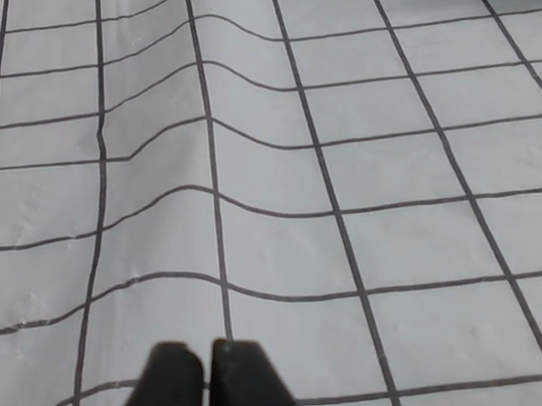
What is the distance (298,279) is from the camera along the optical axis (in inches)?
12.06

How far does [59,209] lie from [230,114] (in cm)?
7.7

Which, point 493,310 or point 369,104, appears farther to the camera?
point 369,104

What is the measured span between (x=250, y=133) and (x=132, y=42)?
0.101m

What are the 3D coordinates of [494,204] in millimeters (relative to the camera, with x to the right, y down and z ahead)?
(79, 0, 334)

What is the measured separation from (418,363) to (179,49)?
0.181 meters

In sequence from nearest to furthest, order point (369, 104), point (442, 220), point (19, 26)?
1. point (442, 220)
2. point (369, 104)
3. point (19, 26)

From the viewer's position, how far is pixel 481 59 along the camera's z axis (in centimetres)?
40.3

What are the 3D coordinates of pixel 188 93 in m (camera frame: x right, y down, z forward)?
(-0.033, -0.044, 0.361)

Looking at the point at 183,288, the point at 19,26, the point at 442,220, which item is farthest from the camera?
the point at 19,26

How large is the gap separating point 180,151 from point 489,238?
11.3 cm

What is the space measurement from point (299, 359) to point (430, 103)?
5.74 inches

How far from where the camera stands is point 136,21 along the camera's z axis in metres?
0.439

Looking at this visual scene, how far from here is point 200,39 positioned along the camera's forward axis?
390mm

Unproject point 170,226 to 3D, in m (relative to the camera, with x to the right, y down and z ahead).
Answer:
(-0.034, 0.008, 0.303)

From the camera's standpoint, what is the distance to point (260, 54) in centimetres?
40.7

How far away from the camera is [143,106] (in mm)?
372

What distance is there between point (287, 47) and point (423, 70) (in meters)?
0.063

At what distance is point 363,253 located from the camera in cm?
31.6

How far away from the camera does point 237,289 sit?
293mm

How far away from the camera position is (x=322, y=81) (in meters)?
0.396

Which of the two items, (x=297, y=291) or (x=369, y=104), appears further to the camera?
(x=369, y=104)

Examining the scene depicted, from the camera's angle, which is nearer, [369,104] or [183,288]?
[183,288]
